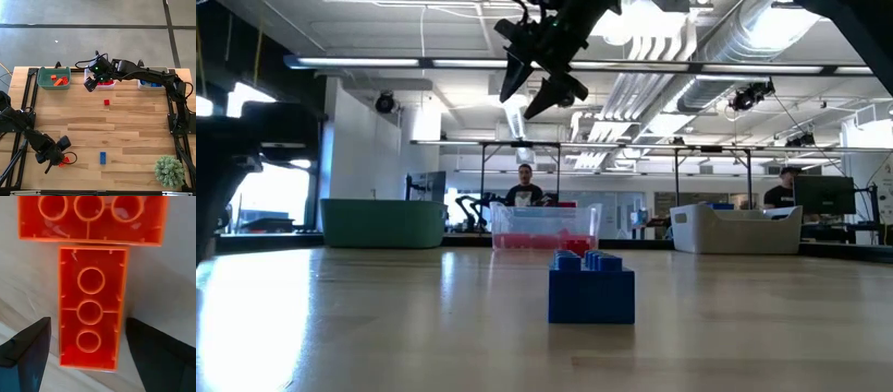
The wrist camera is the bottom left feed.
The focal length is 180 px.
Is the orange brick seen at [92, 307] within a radius of 0.0085 m around the gripper fingertips? (Y/N)

N.

